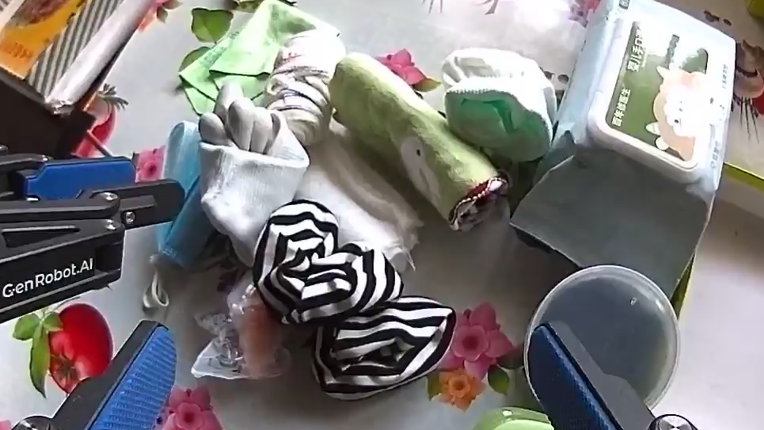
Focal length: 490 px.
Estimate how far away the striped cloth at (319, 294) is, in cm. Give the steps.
Actual size ≈ 10.4 cm
Edge pixels: (257, 245), (420, 375)
Size in pixels = √((420 - 257)² + (375 - 245)²) = 208 px
Depth = focal length × actual size / size in pixels = 490 × 10.4 / 208 = 24.5 cm
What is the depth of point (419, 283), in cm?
26.5
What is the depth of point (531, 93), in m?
0.24
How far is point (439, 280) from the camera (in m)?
0.26
